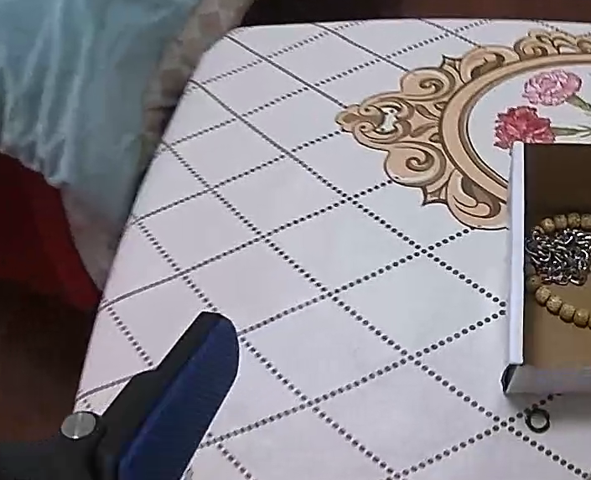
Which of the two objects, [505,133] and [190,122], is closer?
[505,133]

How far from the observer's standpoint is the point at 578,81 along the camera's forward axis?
0.332 meters

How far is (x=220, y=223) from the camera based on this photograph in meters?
0.359

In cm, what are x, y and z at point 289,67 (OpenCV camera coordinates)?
(-0.9, -14.3, 41.8)

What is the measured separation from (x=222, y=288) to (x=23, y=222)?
293mm

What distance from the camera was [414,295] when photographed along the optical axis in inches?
11.62

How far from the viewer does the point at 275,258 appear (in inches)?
13.13

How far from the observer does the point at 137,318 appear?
13.39 inches

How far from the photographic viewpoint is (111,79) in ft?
1.202

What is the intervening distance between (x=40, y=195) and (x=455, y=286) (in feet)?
1.227

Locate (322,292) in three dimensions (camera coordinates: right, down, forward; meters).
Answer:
(0.016, 0.032, 0.313)

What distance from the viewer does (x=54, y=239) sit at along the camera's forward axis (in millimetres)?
487

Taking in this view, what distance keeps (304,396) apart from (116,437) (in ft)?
0.704

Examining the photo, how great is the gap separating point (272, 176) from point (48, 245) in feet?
0.949

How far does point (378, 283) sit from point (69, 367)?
0.804 metres

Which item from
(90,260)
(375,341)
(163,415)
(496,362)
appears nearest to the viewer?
(163,415)

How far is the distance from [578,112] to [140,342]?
346 mm

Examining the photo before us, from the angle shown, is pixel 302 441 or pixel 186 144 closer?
pixel 302 441

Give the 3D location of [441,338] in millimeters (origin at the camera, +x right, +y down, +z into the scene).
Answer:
(79, 56, 278)

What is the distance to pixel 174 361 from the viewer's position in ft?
0.339

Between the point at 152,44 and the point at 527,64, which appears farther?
the point at 152,44

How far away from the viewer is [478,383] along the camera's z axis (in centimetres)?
26.0

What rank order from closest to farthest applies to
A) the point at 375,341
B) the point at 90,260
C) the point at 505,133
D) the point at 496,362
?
the point at 496,362, the point at 375,341, the point at 505,133, the point at 90,260
